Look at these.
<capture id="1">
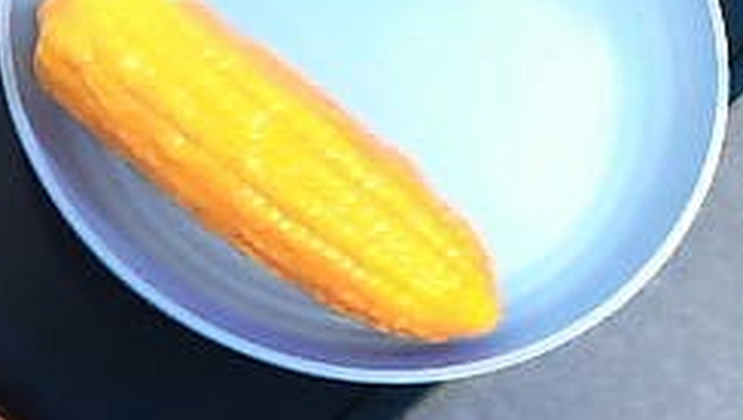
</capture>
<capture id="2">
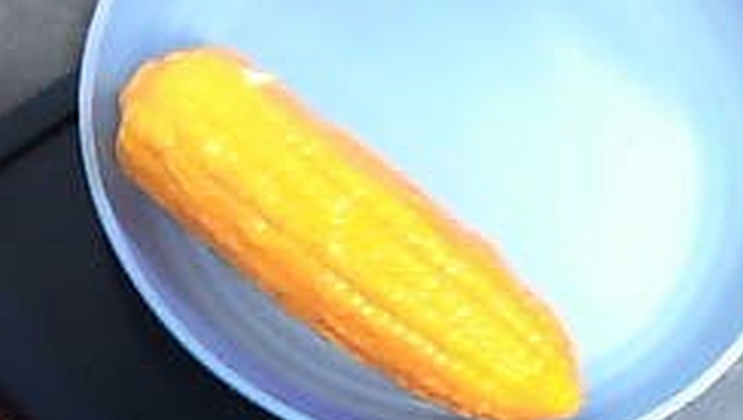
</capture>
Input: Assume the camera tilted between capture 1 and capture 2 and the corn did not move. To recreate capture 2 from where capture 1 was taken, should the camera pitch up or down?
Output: up
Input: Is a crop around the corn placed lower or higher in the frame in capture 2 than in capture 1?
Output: lower
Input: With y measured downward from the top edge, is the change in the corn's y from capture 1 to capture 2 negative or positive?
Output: positive
